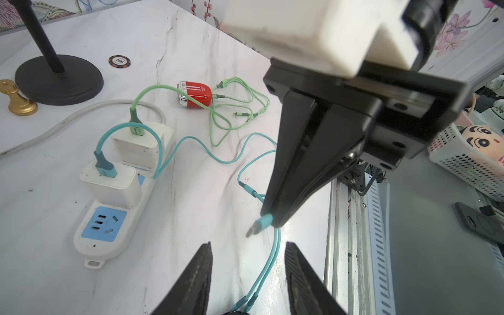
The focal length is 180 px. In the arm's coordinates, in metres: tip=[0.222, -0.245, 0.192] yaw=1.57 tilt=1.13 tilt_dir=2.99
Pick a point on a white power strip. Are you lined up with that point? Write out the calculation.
White power strip: pixel (105, 230)
Where the gripper would land if lowered straight down: (207, 277)
Gap right in the picture ~ -0.126 m
Gap up in the picture ~ 0.040 m
Picture right, in the arm's axes = (cos(yaw), sin(yaw)) = (cos(1.57), sin(1.57)) = (0.001, 1.000)
Picture up, in the arm's axes = (-sin(yaw), cos(yaw)) = (-1.000, 0.001)
Move = gap right * picture right + gap up * picture up = -0.126 * (0.001, 1.000) + 0.040 * (-1.000, 0.001) = (-0.040, -0.126) m
New position = tip + move = (0.222, -0.245) + (-0.040, -0.126) = (0.182, -0.371) m
Distance to move = sqrt((-0.040)**2 + (-0.126)**2) = 0.132 m
Lined up (within 0.02 m)? 0.132 >= 0.02, so no
